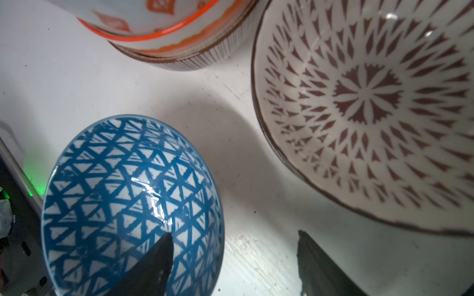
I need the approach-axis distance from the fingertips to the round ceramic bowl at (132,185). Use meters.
Approx. 0.042 meters.
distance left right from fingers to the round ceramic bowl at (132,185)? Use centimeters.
For the round ceramic bowl at (132,185): 8.3 centimeters to the left.
